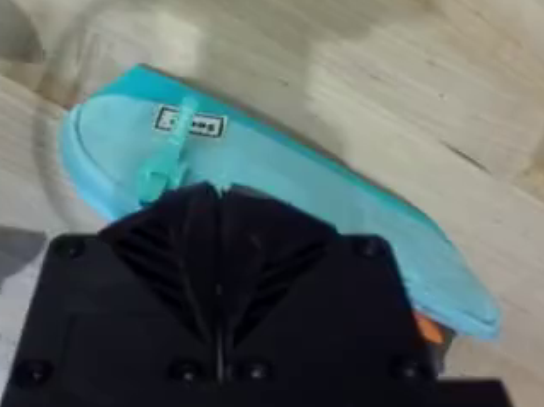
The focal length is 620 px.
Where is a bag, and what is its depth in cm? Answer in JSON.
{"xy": [130, 138], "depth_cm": 28.5}
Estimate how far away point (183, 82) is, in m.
0.343
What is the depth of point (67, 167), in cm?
28.1
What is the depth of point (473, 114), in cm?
35.2
